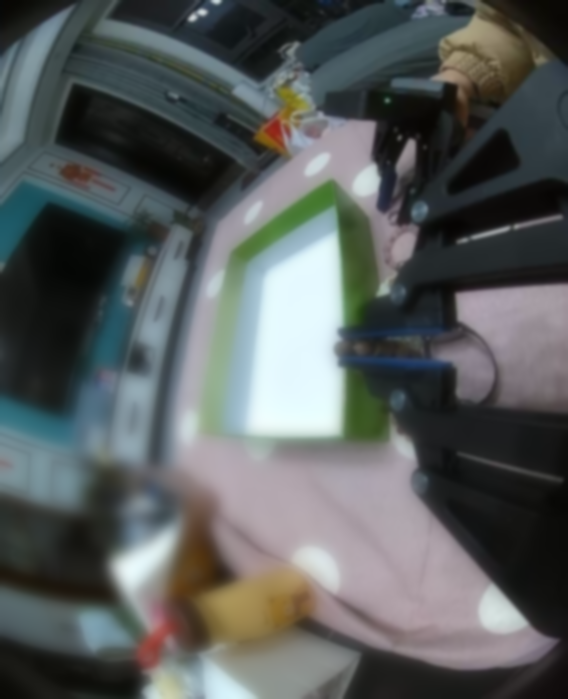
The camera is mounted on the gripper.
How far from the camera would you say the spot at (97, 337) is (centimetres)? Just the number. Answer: 177
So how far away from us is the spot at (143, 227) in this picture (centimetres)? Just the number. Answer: 214
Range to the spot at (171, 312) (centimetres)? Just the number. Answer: 196
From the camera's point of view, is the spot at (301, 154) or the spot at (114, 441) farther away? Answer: spot at (114, 441)
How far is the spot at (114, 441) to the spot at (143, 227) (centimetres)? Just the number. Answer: 191
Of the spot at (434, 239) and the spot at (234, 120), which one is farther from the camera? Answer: spot at (234, 120)
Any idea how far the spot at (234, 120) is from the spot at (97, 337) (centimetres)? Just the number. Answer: 208
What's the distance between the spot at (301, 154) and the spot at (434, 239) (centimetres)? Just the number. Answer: 63
